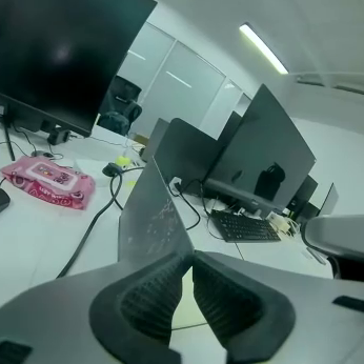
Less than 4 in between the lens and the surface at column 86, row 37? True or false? False
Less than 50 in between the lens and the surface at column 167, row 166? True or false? True
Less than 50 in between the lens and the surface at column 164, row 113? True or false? False
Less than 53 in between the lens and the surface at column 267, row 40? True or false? False
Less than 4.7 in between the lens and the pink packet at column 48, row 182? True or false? False
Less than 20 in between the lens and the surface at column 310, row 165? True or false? False
